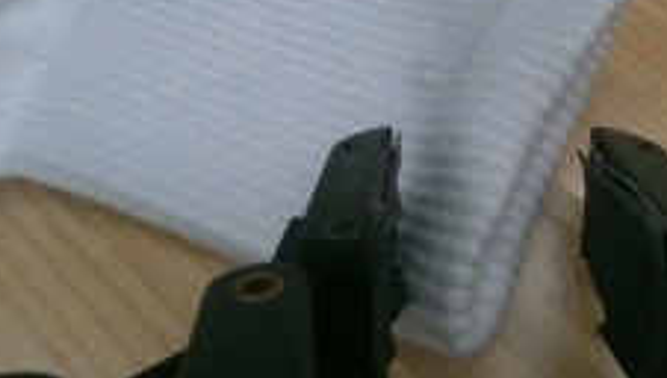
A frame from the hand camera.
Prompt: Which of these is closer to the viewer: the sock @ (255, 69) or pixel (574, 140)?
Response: Pixel (574, 140).

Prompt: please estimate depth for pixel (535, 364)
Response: 109mm.

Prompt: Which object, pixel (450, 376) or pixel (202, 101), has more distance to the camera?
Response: Pixel (202, 101).

